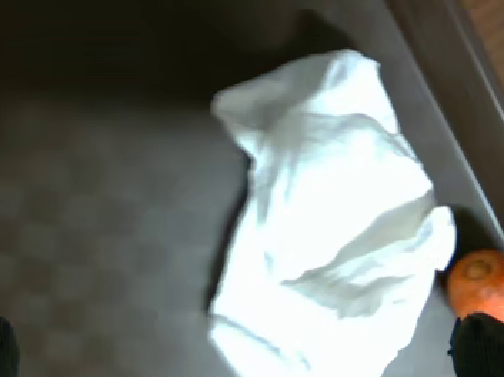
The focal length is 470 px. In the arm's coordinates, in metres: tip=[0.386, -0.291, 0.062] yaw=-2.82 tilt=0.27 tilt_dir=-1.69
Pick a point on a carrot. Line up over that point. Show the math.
Carrot: at (494, 287)
Spot straight below the gripper: (211, 234)
Gap right in the image ≈ 0.089 m
Gap up in the image ≈ -0.013 m
Image right, in the arm's axes = (cos(yaw), sin(yaw)) = (cos(-2.82), sin(-2.82)) = (-0.949, -0.316)
Image up, in the arm's axes = (-sin(yaw), cos(yaw)) = (0.316, -0.949)
Move = gap right × image right + gap up × image up = 0.089 × (-0.949, -0.316) + (-0.013) × (0.316, -0.949) = (-0.089, -0.016) m
New position = tip + move = (0.386, -0.291) + (-0.089, -0.016) = (0.297, -0.307) m
Length of the move = √((-0.089)² + (-0.016)²) = 0.090 m
Lined up before moving (within 0.02 m)? 0.090 ≥ 0.02, so no
